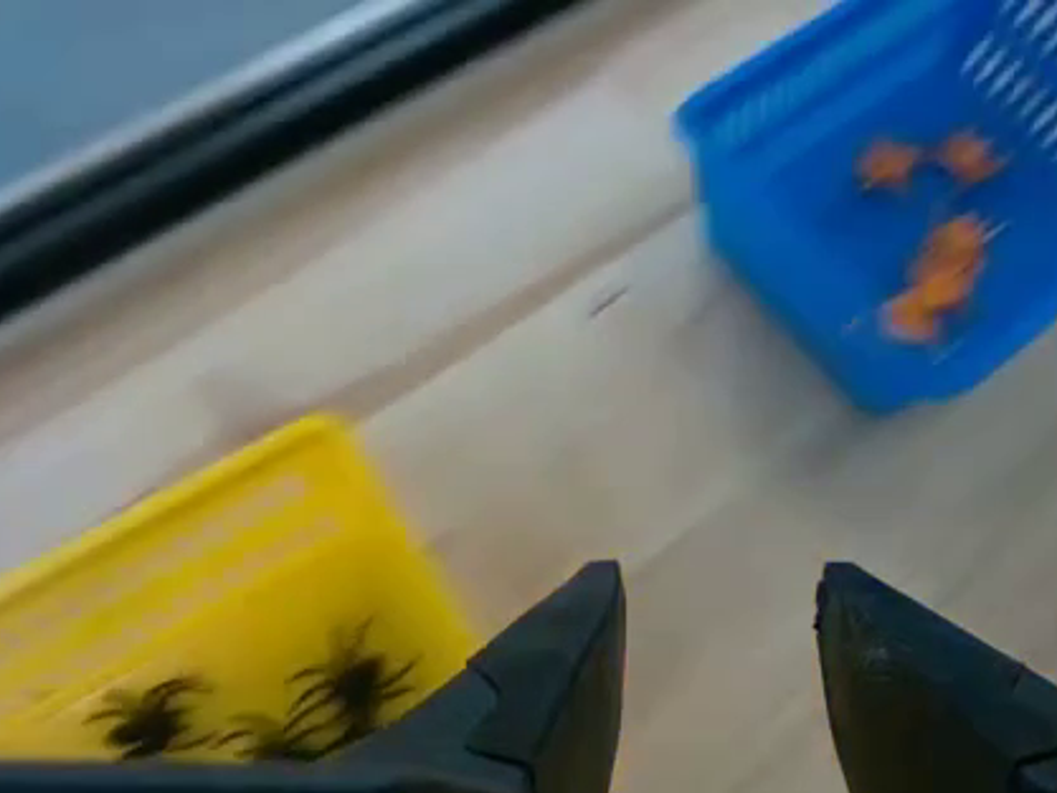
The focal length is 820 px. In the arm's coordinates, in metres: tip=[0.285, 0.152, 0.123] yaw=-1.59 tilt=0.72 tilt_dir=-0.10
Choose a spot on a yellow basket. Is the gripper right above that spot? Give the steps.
Yellow basket: pixel (145, 621)
Going straight down, the gripper lands at: (658, 697)
Error right in the picture ~ -0.136 m
Error up in the picture ~ 0.016 m
Picture right, in the arm's axes = (cos(yaw), sin(yaw)) = (cos(-1.59), sin(-1.59)) = (-0.019, -1.000)
Picture up, in the arm's axes = (-sin(yaw), cos(yaw)) = (1.000, -0.019)
Move = error right * picture right + error up * picture up = -0.136 * (-0.019, -1.000) + 0.016 * (1.000, -0.019) = (0.019, 0.136) m
Target = tip + move = (0.285, 0.152) + (0.019, 0.136) = (0.304, 0.288) m
Distance to move = sqrt(0.019**2 + 0.136**2) = 0.137 m
Lined up (within 0.02 m)? 0.137 >= 0.02, so no
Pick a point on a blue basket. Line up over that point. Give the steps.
Blue basket: pixel (979, 153)
Going straight down, the gripper lands at: (658, 697)
Error right in the picture ~ 0.116 m
Error up in the picture ~ 0.190 m
Picture right, in the arm's axes = (cos(yaw), sin(yaw)) = (cos(-1.59), sin(-1.59)) = (-0.019, -1.000)
Picture up, in the arm's axes = (-sin(yaw), cos(yaw)) = (1.000, -0.019)
Move = error right * picture right + error up * picture up = 0.116 * (-0.019, -1.000) + 0.190 * (1.000, -0.019) = (0.188, -0.120) m
Target = tip + move = (0.285, 0.152) + (0.188, -0.120) = (0.473, 0.032) m
Distance to move = sqrt(0.188**2 + (-0.120)**2) = 0.223 m
Lined up before the move (within 0.02 m)? 0.223 >= 0.02, so no
